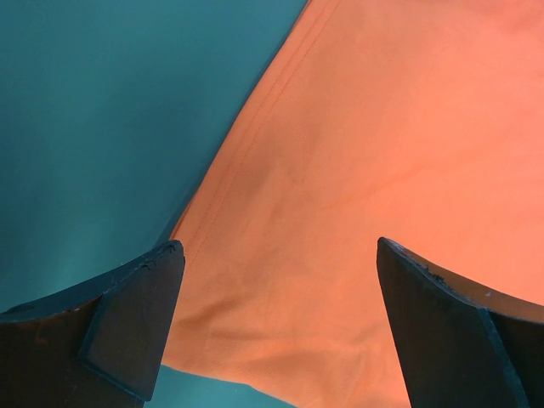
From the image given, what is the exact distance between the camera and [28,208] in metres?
0.180

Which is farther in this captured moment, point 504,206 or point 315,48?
point 504,206

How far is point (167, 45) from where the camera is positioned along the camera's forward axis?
197mm

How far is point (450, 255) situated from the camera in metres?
0.276

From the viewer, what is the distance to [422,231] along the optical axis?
266 millimetres

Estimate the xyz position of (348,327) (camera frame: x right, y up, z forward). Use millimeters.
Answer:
(55, -93, 249)

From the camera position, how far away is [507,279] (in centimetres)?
30.1

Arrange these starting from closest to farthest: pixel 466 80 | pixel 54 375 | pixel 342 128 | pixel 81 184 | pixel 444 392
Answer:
1. pixel 54 375
2. pixel 444 392
3. pixel 81 184
4. pixel 342 128
5. pixel 466 80

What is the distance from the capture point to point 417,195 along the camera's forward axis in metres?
0.262

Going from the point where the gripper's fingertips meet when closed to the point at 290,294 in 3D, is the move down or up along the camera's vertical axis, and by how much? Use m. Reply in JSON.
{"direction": "down", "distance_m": 0.043}

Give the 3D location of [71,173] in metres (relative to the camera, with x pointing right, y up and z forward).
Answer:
(-0.115, 0.017, 0.185)

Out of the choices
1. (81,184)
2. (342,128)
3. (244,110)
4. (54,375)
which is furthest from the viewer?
(342,128)

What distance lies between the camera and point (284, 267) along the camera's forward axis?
22.8 centimetres

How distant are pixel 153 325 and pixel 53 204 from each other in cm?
11.5

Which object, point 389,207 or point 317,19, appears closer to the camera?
point 317,19

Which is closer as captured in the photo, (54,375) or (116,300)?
(54,375)

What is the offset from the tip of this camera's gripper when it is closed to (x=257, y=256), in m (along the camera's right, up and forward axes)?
(-0.014, -0.015, 0.072)

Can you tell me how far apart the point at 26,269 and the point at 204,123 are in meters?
0.130

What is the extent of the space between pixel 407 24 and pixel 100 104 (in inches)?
8.84

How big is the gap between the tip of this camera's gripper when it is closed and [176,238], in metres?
0.083

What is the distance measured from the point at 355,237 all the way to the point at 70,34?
0.219 metres

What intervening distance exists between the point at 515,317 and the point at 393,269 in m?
0.063

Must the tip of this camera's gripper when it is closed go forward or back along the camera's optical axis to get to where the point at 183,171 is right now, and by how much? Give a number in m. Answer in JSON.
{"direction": "forward", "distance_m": 0.056}

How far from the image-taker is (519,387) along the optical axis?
0.206 ft

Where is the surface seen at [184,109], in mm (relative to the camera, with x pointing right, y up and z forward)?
(-57, 58, 203)

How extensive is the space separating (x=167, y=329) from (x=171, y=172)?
0.339ft

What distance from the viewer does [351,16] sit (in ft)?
0.771
